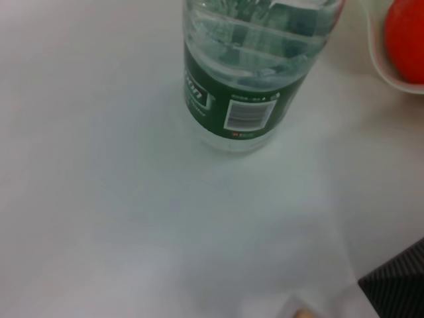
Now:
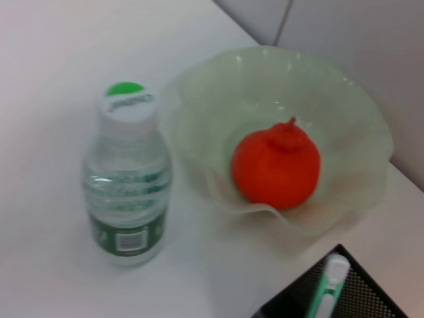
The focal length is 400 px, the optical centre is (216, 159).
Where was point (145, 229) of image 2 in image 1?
[275, 98]
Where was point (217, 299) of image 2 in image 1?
[348, 215]
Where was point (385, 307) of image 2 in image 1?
out of view
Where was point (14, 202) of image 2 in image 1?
[80, 47]
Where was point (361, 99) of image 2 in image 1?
out of view
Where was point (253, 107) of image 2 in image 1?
out of view
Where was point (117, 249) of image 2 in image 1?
[224, 125]
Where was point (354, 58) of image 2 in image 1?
out of view
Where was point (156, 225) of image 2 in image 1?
[289, 96]
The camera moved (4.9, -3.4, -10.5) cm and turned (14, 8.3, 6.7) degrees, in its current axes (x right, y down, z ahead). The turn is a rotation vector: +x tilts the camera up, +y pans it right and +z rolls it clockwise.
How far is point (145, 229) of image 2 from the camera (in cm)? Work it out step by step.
In image 1: (275, 98)
Lens distortion: small
Corrected for the turn = (275, 98) rotated by (-14, -8.3, -6.7) degrees = (215, 193)
Shift in x = 215 - 145 = 70 px
Pixels from centre = 215 - 216 = -1 px
Depth = (focal length * move right - pixels from centre * move ahead) / shift = (400 * 4.9 - (-1) * (-10.5)) / 70 = (1960 - 10.5) / 70 = 1949.5 / 70 = 27.9 cm
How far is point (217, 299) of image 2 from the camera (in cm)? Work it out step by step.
In image 1: (348, 215)
Lens distortion: small
Corrected for the turn = (348, 215) rotated by (-14, -8.3, -6.7) degrees = (304, 303)
Shift in x = 304 - 217 = 87 px
Pixels from centre = 304 - 216 = 88 px
Depth = (focal length * move right - pixels from centre * move ahead) / shift = (400 * 4.9 - 88 * (-10.5)) / 87 = (1960 - (-924)) / 87 = 2884 / 87 = 33.1 cm
